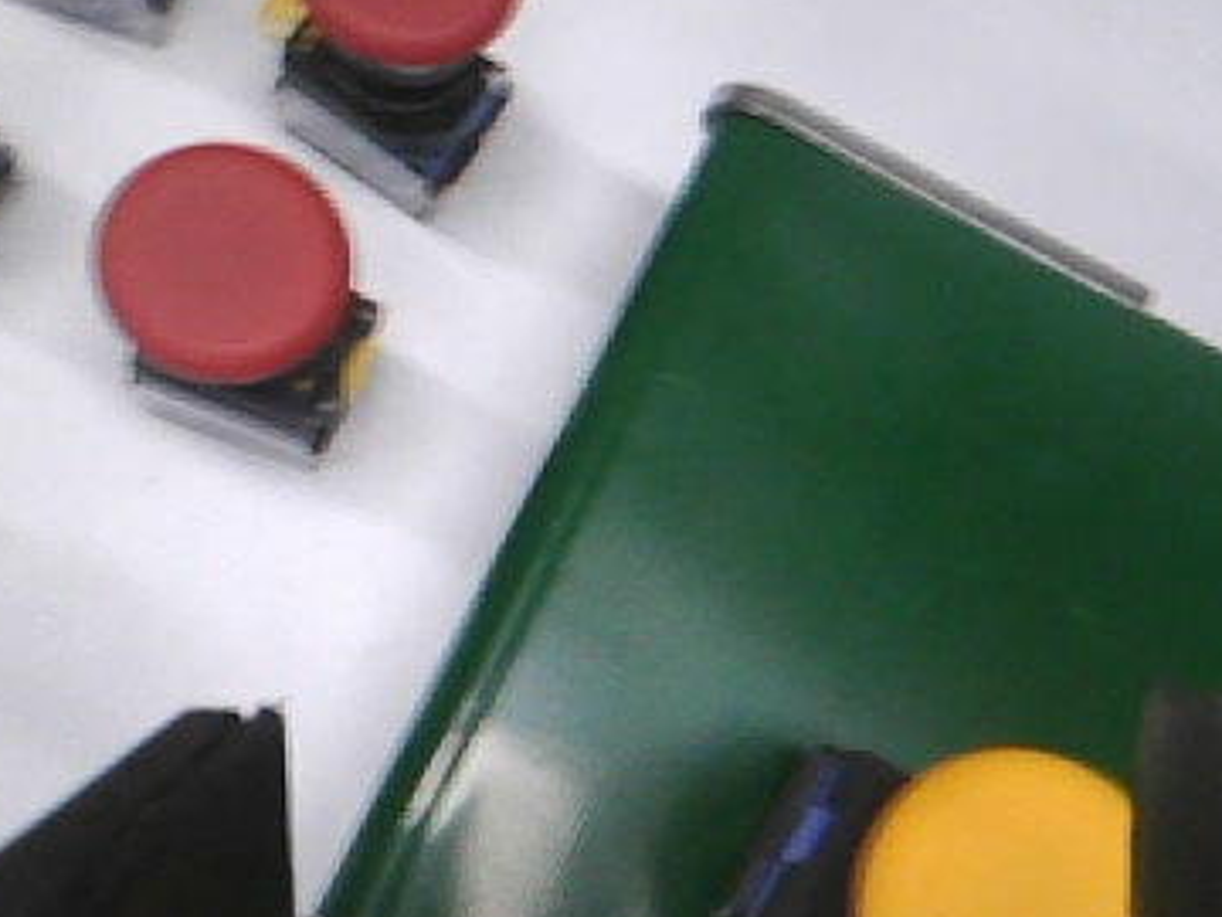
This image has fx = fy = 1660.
[request] If a robot mixed up left and right and fetched what it thought was the left one of the yellow button @ (992, 888) and the red button @ (222, 246) in this image, which would it bring, the yellow button @ (992, 888) or the red button @ (222, 246)?
[reply] the yellow button
[request] With columns numbered from the left edge, is the column shift that would bring the yellow button @ (992, 888) to the centre positive or negative?
[reply] negative
[request] If paint floods the photo upward from the bottom, does the red button @ (222, 246) stay clear of it longer than the yellow button @ (992, 888)?
[reply] yes
